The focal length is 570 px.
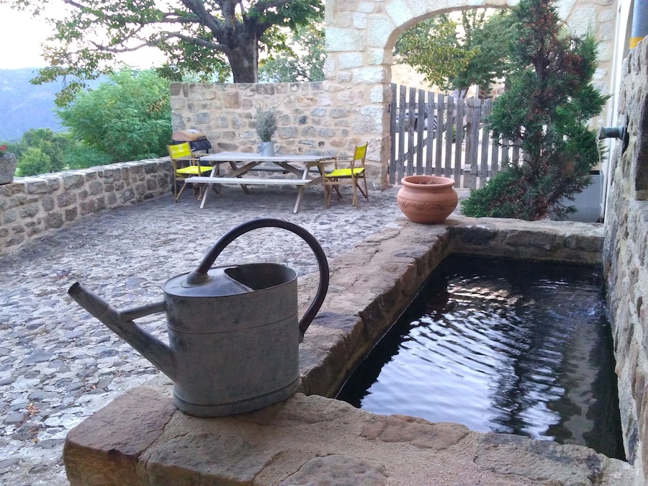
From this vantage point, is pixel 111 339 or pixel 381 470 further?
pixel 111 339

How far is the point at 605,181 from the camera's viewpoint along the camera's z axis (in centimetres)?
547

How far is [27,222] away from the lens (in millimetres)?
5159

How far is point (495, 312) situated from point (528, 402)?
0.99 metres

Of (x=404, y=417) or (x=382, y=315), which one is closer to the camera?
(x=404, y=417)

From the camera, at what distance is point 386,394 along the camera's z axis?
234 centimetres

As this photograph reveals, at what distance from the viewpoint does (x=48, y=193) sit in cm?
545

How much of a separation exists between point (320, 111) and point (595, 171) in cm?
353

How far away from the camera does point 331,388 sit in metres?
2.24

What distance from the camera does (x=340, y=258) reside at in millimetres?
3663

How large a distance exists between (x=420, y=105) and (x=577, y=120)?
329 centimetres

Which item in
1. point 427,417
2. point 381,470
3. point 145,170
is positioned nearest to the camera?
point 381,470

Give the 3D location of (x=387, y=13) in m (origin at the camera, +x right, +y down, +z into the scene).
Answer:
(0.80, -2.87, 7.14)

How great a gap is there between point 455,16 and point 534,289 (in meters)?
12.8

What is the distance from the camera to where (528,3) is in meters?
4.89

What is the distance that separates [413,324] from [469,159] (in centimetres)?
544

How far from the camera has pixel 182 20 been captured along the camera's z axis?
28.3 ft

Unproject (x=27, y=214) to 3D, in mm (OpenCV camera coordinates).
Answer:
(-2615, -254, 5155)

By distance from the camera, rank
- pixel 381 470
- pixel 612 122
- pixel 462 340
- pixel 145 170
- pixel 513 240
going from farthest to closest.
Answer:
pixel 145 170 → pixel 612 122 → pixel 513 240 → pixel 462 340 → pixel 381 470

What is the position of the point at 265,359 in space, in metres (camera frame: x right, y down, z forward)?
(-0.17, 0.34, 1.70)

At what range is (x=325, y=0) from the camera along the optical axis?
8.14 m

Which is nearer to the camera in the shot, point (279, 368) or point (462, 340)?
point (279, 368)

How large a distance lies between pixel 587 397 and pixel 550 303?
3.63 feet
